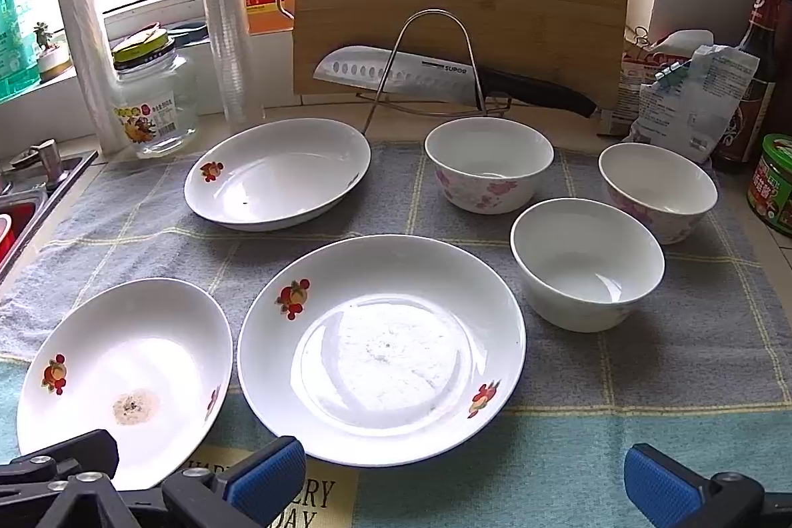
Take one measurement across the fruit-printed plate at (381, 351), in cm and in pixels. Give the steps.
Real span ~ 18.0 cm
Edges: (238, 350), (525, 350)
Span in the image = 525 - 238 = 287 px
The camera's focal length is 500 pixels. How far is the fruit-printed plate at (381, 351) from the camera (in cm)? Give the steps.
Distance from the camera = focal length * real span / span in the image = 500 * 18.0 / 287 = 31.4 cm
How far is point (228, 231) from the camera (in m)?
0.41
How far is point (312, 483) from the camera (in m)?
0.27
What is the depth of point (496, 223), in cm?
42.5
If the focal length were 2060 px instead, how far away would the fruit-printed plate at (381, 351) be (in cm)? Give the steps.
Distance from the camera = focal length * real span / span in the image = 2060 * 18.0 / 287 = 129.2 cm
